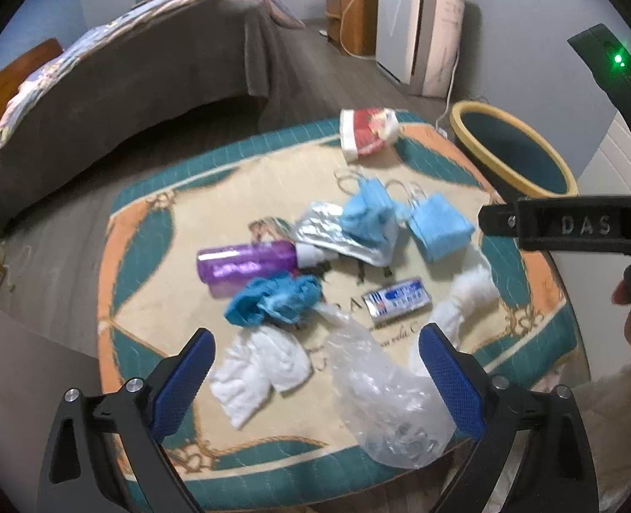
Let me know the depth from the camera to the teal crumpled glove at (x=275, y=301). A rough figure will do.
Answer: About 7 inches from the camera.
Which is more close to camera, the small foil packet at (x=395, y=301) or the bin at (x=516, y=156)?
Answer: The small foil packet is closer to the camera.
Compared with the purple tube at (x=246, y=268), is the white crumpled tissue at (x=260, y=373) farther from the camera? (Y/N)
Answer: N
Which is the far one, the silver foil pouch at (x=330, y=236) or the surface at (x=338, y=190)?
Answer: Looks like the surface at (x=338, y=190).
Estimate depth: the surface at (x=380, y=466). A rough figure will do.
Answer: Its depth is about 6 inches.
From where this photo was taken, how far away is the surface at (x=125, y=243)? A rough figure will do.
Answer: It's roughly 10 inches from the lens.
